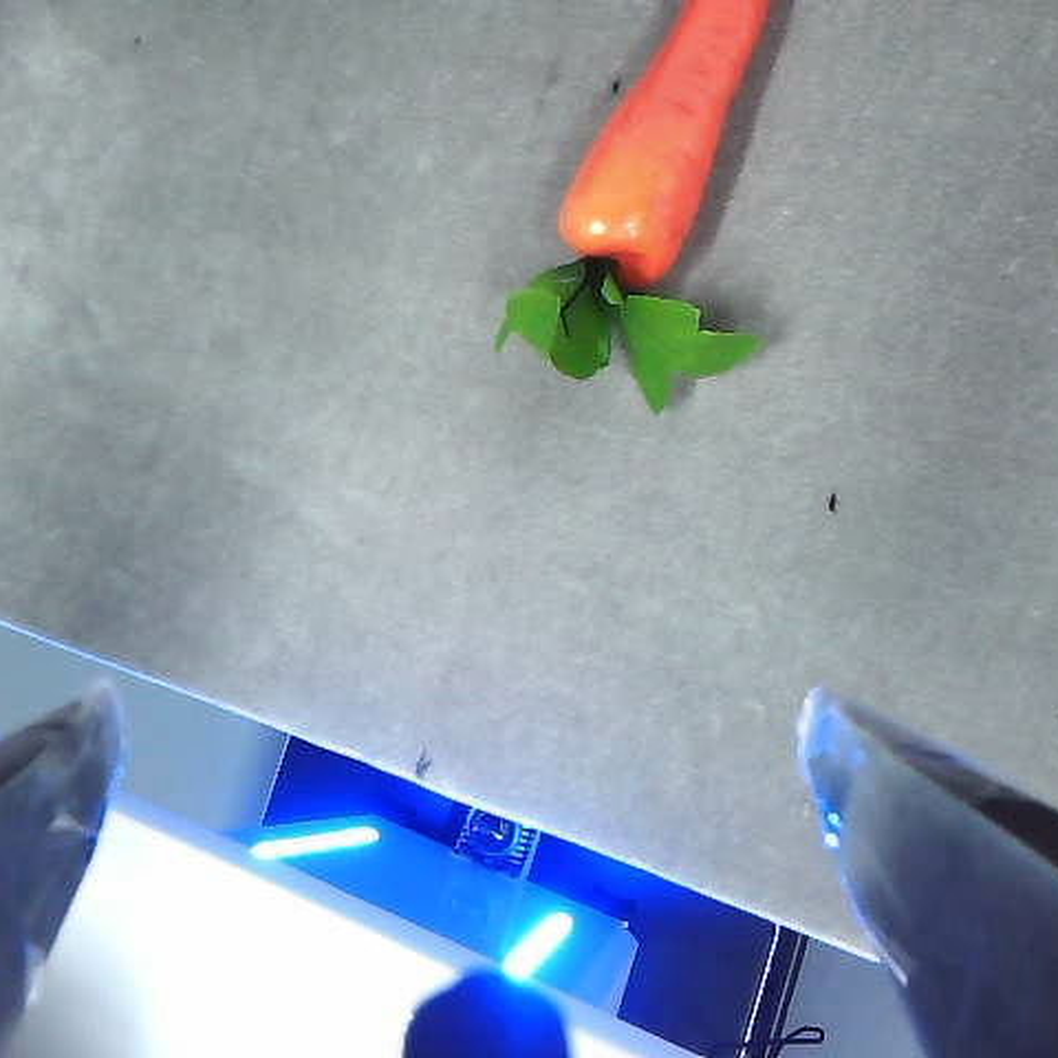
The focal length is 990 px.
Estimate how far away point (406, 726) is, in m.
0.352
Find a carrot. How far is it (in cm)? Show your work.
Pixel: (640, 181)
Edges: (621, 105), (713, 151)
Span in the image = √((713 − 621)² + (151 − 105)²) = 103 px
True span ≈ 3.4 cm
Distance from the camera = focal length × true span / span in the image = 990 × 3.4 / 103 = 32.7 cm
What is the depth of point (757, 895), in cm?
30.7
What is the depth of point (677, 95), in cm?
32.0
